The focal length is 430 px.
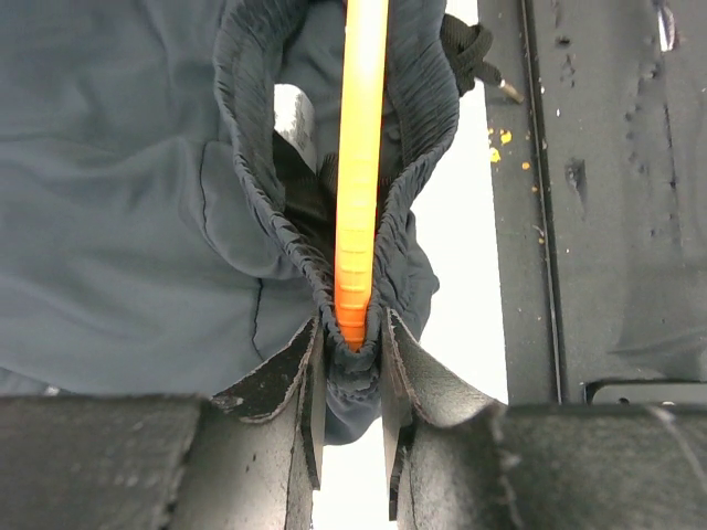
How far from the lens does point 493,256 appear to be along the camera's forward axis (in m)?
0.244

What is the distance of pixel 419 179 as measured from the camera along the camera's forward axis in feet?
0.567

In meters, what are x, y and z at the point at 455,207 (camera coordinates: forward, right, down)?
(0.249, 0.055, -0.034)

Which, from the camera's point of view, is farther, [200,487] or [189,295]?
[189,295]

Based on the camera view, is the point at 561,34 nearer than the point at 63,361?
Yes

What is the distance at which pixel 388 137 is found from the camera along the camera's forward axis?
198 mm

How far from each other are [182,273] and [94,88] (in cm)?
14.1

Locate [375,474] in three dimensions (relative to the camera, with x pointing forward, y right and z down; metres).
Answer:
(0.259, 0.009, 0.125)

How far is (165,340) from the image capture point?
26.1cm

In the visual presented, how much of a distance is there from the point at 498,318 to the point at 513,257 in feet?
0.115

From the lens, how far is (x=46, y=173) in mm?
278

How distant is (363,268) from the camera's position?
0.421 feet

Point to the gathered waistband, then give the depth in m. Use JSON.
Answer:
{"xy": [414, 166], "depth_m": 0.171}

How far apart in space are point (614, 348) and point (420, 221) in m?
0.124

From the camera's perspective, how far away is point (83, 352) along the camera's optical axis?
269mm

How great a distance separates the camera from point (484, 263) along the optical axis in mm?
245

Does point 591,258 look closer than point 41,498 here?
No

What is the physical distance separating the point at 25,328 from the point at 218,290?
13.4 cm
